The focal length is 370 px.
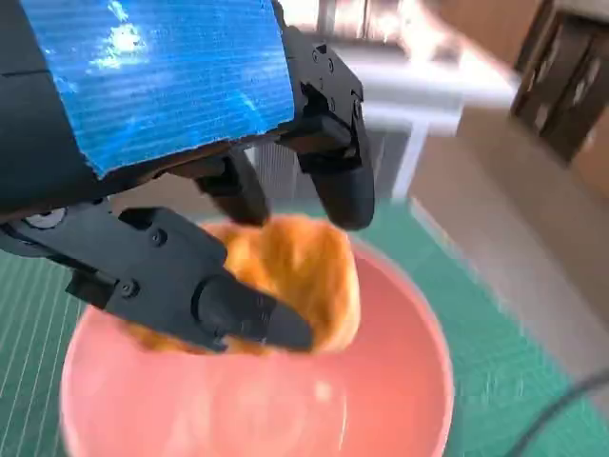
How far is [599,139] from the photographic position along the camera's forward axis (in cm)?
199.4

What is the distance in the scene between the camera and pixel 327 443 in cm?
23.6

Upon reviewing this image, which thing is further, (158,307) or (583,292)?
(583,292)

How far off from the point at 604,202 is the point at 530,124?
2.612ft

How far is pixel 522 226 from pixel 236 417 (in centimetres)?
177.4

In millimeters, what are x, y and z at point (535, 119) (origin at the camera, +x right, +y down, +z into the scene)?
(1545, -742, 2461)

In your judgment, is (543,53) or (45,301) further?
(543,53)

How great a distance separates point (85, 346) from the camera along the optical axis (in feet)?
0.574

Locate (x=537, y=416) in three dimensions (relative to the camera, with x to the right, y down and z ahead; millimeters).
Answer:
(179, 142, 283)

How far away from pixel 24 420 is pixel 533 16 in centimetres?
328.3

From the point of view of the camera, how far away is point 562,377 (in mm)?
315

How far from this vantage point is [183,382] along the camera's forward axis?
23.2 cm

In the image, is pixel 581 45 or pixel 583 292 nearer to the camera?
pixel 583 292

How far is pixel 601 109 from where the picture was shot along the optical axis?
6.591 feet

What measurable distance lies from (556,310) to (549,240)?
1.483 ft

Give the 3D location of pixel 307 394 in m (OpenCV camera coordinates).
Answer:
(0.003, 0.114, 0.259)

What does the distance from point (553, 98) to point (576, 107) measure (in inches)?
7.79

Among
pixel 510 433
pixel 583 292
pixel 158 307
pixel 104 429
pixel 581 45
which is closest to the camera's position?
pixel 158 307

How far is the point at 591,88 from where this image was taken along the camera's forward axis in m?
2.079

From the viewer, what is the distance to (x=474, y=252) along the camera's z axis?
1.477 metres

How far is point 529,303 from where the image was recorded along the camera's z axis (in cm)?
129.5

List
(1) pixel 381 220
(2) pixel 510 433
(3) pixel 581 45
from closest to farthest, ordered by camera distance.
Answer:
(2) pixel 510 433 → (1) pixel 381 220 → (3) pixel 581 45

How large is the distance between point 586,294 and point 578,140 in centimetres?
120.3
